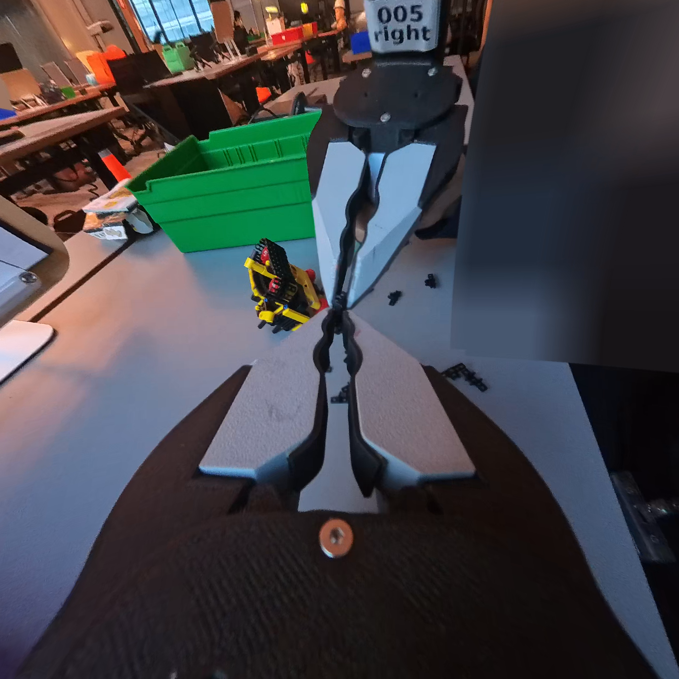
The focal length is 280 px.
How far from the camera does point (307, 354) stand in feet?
0.328

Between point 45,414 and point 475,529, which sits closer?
point 475,529

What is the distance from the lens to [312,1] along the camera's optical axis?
4378 millimetres

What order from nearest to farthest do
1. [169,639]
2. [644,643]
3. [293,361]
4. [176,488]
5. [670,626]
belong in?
[169,639] < [176,488] < [293,361] < [644,643] < [670,626]

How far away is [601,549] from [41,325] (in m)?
0.555

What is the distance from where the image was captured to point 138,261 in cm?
43.5

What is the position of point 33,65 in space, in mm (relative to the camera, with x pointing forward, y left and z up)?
(4004, 4302, 3849)

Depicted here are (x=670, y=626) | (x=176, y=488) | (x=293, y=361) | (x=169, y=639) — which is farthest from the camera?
(x=670, y=626)

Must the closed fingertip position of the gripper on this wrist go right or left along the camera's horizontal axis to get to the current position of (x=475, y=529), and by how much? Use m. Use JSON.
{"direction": "right", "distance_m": 0.026}

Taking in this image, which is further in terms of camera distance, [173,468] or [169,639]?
[173,468]

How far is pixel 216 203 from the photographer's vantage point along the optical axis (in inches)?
14.05

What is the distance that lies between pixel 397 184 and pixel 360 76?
86mm

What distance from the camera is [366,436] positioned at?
0.237 feet

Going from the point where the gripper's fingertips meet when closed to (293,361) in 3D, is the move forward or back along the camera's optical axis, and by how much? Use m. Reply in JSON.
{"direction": "back", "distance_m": 0.055}

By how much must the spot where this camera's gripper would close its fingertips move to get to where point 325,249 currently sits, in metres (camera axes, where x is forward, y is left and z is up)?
(0.003, 0.007, 0.034)

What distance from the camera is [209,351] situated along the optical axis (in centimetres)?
28.2

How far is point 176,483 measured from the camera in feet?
0.203

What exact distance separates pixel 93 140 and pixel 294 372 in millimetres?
2265

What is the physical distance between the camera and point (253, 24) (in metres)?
4.556

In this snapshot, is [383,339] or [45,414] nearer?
[383,339]

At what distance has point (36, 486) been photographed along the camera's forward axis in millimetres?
215

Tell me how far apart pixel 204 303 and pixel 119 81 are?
4.827 meters

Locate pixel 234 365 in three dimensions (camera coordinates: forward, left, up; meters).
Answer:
(0.264, 0.097, -0.024)

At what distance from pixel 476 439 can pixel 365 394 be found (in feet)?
0.101

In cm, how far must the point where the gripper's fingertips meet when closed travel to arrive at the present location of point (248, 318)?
18.2

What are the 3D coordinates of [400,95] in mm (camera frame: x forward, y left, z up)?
(169, -36, 144)

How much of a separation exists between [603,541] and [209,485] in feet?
0.643
